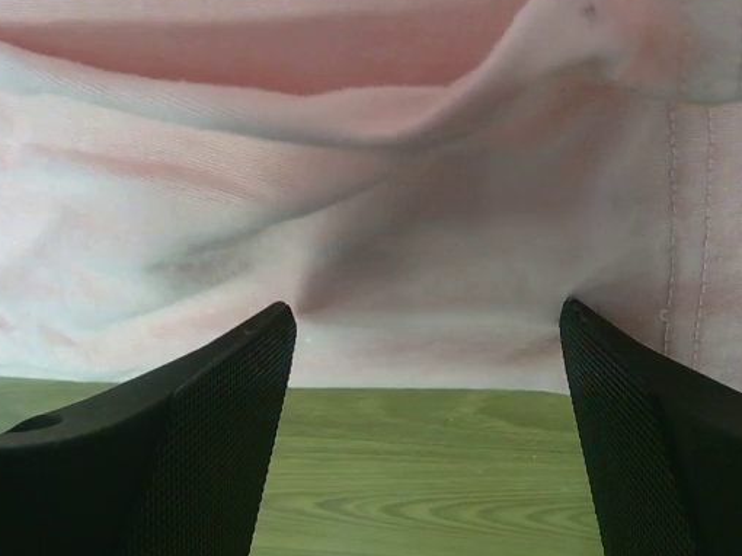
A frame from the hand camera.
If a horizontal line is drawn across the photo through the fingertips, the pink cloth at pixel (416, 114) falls above it.
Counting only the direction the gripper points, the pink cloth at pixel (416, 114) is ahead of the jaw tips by 1.5 centimetres.
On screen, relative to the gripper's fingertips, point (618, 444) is lower.
